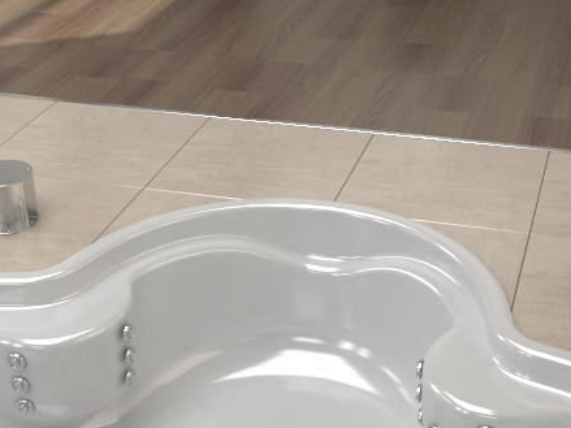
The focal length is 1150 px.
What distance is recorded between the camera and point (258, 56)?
12.8 ft

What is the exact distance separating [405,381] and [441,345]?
0.41 m

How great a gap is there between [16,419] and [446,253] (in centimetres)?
105

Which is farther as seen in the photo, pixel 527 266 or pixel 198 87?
pixel 198 87

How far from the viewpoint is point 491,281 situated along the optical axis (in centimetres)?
252

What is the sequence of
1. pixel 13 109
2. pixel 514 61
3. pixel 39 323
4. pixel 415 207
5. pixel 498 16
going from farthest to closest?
1. pixel 498 16
2. pixel 514 61
3. pixel 13 109
4. pixel 415 207
5. pixel 39 323

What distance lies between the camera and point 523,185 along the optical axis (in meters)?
2.98

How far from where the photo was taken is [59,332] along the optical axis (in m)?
2.52

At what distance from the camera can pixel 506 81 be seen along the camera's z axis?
143 inches

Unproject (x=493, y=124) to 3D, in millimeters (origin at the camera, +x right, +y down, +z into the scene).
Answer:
(609, -262, 3339)

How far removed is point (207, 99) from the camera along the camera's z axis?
11.7ft

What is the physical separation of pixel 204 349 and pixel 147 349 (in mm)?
165

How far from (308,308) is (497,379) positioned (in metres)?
0.73

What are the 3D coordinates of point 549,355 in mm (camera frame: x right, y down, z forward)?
(522, 280, 2264)

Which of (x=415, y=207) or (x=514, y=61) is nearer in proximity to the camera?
(x=415, y=207)

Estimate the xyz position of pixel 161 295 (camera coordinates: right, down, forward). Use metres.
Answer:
(-0.30, 0.20, 2.82)

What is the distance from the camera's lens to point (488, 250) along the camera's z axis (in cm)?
268

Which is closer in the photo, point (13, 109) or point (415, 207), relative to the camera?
point (415, 207)

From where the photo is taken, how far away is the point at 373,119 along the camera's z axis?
3394 mm

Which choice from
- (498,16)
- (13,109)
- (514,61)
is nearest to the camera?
(13,109)

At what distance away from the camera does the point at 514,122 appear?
11.0ft

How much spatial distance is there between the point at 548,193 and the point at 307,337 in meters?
0.72

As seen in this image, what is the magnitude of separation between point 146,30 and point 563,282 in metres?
2.13
